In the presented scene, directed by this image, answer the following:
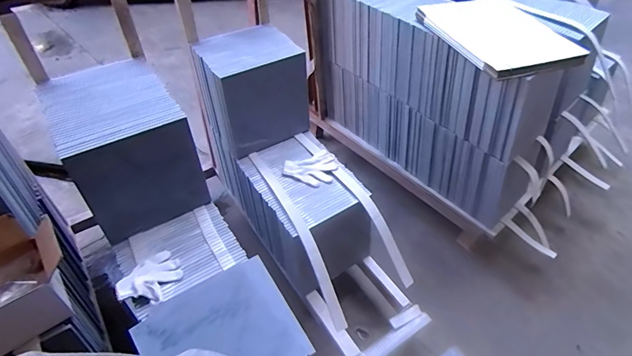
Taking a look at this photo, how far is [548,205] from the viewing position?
1853 millimetres

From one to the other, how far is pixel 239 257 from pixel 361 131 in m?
0.967

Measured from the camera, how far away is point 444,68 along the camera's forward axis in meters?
1.341

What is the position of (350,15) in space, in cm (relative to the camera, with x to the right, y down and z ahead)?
(14.1, -65.4, 154.6)

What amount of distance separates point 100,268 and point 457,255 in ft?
5.145

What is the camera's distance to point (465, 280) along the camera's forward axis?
164.6cm

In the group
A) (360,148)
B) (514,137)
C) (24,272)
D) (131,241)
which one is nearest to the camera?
(24,272)

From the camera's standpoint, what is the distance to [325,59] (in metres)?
1.752

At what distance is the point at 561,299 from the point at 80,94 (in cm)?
186.3

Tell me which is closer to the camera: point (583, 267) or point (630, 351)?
point (630, 351)

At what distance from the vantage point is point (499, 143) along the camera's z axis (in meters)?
1.310

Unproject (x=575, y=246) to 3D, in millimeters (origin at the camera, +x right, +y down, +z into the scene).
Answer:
(1162, 307, 1713)

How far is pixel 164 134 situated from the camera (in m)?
1.010

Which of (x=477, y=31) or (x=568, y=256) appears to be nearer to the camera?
(x=477, y=31)

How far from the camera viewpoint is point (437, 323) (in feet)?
5.306

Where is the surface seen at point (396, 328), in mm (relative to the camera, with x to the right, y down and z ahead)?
(266, 496, 1262)

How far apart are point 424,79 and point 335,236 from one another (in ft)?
2.198

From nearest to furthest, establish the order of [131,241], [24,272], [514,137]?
[24,272] → [131,241] → [514,137]

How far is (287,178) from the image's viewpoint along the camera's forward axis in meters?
1.303

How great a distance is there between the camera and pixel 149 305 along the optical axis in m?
0.980

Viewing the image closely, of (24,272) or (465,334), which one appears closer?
(24,272)

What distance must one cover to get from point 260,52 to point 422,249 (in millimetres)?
1120

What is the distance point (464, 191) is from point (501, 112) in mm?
385
